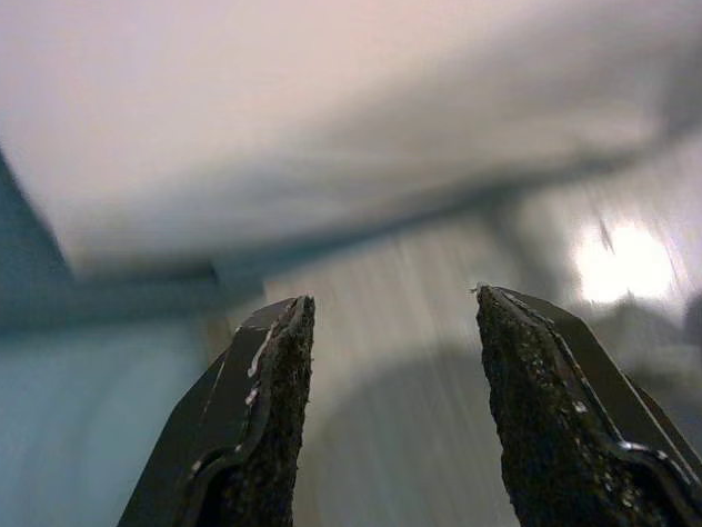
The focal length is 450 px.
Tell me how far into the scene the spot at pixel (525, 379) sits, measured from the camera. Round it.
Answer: 3 inches
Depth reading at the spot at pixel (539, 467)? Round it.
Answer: 3 inches
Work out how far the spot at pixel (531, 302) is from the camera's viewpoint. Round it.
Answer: 4 inches
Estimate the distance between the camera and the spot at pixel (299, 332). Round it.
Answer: 4 inches
